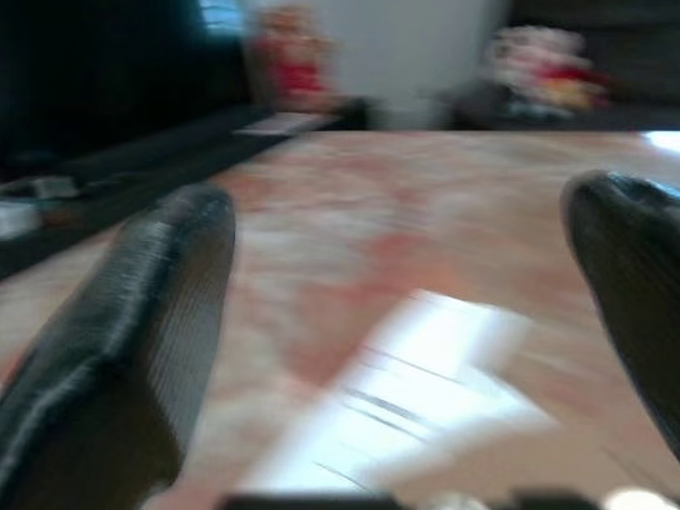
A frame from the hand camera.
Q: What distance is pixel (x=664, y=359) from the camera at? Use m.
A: 0.074 m
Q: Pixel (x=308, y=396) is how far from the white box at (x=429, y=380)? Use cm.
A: 8.5 cm
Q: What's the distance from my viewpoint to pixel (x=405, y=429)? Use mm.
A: 247 mm
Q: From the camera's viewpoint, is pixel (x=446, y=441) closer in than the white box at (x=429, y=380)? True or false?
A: true
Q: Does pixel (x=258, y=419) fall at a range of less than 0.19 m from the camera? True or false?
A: false
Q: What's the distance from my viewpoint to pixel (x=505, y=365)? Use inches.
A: 12.7 in
